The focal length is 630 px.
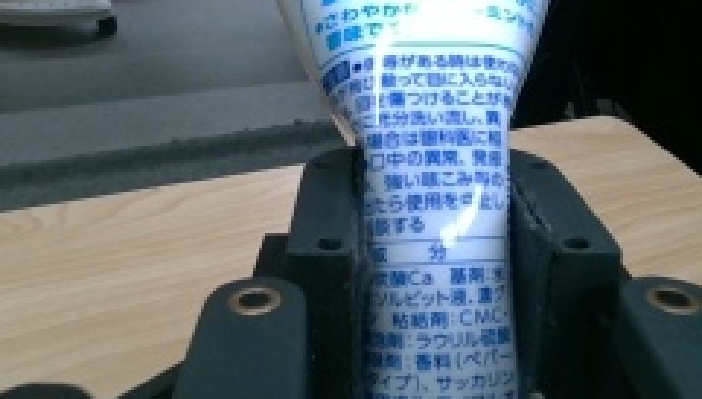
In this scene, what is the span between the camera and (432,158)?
0.090m

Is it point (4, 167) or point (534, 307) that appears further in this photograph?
point (4, 167)

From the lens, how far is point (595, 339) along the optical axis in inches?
3.11

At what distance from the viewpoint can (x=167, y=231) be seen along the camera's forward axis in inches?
15.24

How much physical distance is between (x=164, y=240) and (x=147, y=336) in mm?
70

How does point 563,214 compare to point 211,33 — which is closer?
point 563,214

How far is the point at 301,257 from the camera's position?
0.249ft

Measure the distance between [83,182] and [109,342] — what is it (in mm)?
996

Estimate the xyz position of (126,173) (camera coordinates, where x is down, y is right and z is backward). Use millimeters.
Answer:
(-53, -445, -1260)

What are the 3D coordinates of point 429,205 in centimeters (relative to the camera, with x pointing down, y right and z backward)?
(0.1, 1.1, -8.9)

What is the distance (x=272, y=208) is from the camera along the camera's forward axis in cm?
41.8

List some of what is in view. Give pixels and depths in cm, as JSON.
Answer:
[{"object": "tube", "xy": [426, 80], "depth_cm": 9.3}]

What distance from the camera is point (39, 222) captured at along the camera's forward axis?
14.86 inches

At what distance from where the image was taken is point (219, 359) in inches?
2.49

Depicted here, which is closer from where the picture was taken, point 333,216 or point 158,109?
point 333,216

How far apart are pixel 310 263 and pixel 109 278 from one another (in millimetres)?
309

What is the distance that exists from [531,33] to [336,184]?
0.040m

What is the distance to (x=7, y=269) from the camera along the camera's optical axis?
1.144ft
